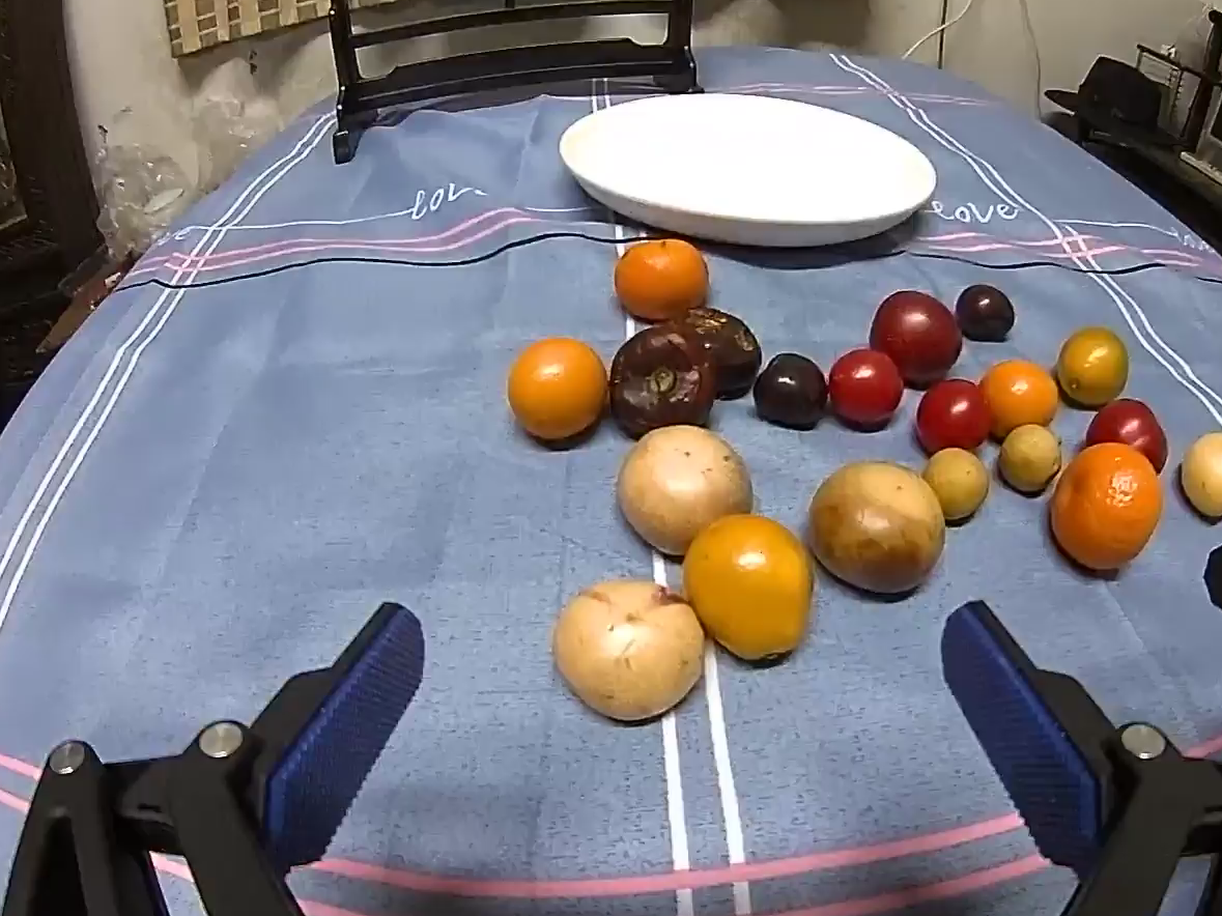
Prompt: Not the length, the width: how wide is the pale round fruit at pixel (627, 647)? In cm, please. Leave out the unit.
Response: 4.1

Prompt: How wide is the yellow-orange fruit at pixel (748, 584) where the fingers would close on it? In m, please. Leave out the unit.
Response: 0.036

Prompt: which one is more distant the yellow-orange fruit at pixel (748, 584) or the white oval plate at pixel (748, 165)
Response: white oval plate

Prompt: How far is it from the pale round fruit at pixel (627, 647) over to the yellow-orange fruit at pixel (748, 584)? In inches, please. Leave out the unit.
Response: 1.4

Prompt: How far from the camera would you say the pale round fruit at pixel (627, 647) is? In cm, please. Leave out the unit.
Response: 15.6

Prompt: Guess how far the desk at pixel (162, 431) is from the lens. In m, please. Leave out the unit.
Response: 0.234

